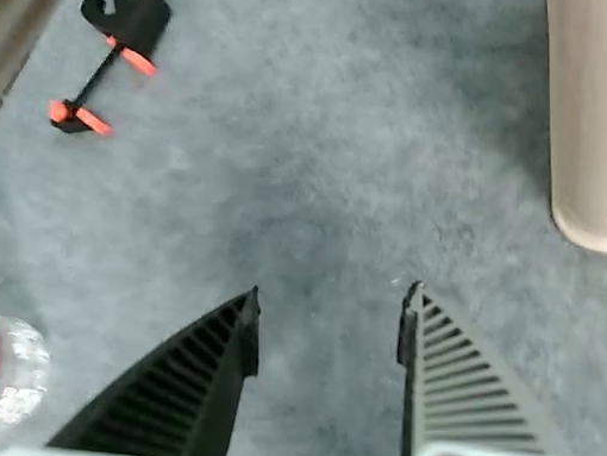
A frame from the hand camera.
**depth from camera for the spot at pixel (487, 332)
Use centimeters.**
approximately 21.2 centimeters

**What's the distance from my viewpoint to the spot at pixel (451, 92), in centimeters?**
approximately 25.2 centimeters

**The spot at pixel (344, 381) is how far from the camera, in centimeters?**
approximately 22.8 centimeters

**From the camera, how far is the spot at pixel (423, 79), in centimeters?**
approximately 26.0 centimeters

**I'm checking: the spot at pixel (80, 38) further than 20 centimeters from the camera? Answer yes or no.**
yes

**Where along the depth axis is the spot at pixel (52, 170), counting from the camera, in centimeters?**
approximately 34.3 centimeters

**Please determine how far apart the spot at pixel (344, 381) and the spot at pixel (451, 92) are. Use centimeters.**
approximately 13.9 centimeters

